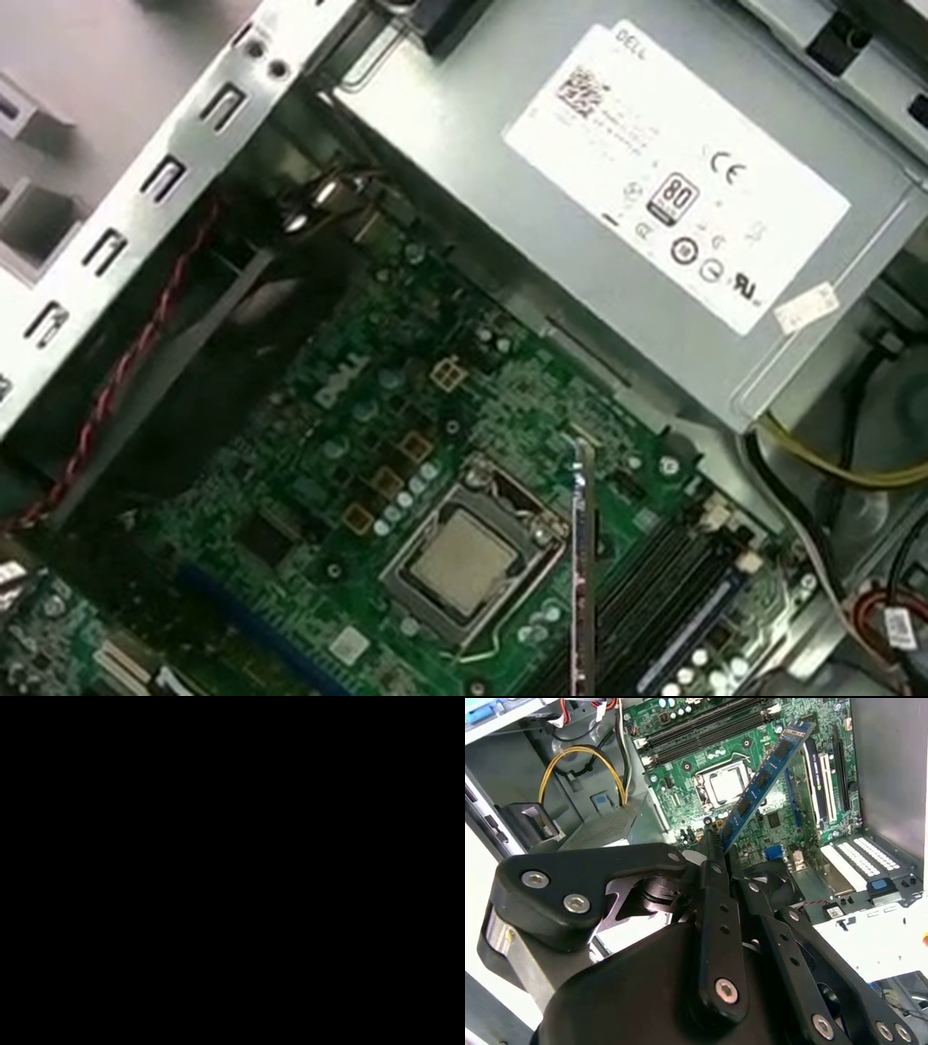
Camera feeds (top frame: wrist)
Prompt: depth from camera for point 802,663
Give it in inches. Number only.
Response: 14.6

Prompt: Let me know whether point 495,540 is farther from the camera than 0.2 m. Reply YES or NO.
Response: YES

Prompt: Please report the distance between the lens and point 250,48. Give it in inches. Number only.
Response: 9.1

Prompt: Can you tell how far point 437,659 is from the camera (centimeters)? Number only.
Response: 37.6

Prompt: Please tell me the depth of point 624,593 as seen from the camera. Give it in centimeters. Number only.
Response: 36.6

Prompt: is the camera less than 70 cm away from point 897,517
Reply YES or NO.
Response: YES

